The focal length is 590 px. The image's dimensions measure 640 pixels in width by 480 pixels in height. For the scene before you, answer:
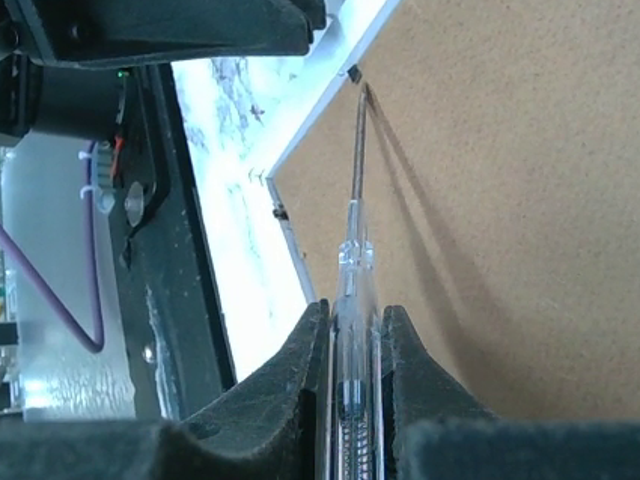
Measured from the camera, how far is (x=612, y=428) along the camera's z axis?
3.2 centimetres

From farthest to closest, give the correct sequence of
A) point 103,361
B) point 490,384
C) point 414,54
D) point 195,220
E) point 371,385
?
point 103,361, point 195,220, point 414,54, point 490,384, point 371,385

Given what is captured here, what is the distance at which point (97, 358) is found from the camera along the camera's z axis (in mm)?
498

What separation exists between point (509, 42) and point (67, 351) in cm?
54.5

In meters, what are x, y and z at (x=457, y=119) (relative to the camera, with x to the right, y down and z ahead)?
(0.038, -0.034, 0.161)

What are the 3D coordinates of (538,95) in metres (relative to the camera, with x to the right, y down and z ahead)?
(0.054, -0.036, 0.140)

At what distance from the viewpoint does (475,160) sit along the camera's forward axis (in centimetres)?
15.6

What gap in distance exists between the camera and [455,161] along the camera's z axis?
0.162m

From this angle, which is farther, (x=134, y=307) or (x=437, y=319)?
(x=134, y=307)

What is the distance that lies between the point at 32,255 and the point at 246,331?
531 mm

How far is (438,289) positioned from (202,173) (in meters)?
0.214

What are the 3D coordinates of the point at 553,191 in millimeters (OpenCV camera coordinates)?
(56, -12, 136)

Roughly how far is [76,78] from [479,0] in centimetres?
32.4

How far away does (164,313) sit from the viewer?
15.07 inches

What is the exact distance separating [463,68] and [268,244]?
0.482 feet

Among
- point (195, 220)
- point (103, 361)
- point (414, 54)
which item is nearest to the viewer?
point (414, 54)

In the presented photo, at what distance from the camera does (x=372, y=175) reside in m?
0.191

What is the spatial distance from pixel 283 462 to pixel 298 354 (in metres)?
0.046

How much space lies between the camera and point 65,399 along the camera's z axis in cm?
58.5

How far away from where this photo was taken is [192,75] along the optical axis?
36.8 centimetres

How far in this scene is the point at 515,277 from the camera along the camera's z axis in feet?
0.472

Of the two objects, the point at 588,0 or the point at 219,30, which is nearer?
the point at 588,0

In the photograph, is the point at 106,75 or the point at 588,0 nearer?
the point at 588,0
